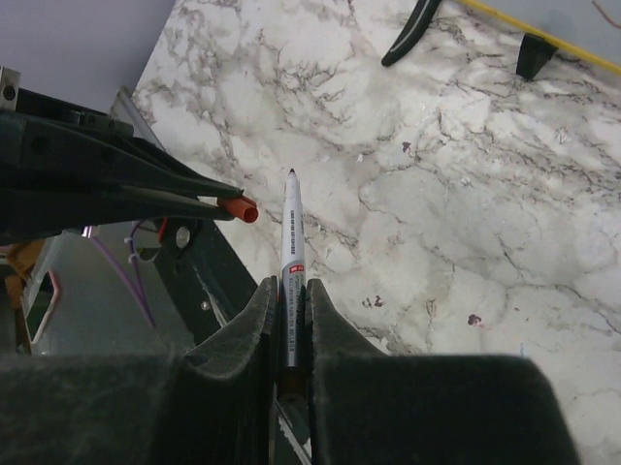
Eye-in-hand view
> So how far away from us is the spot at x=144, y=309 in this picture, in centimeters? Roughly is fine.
55 centimeters
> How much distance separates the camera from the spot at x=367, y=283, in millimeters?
335 millimeters
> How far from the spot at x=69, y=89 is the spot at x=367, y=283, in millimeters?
634 millimeters
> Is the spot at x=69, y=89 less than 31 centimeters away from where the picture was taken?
no
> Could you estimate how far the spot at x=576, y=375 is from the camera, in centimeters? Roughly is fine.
24 centimeters
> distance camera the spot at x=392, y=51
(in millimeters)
334 millimeters
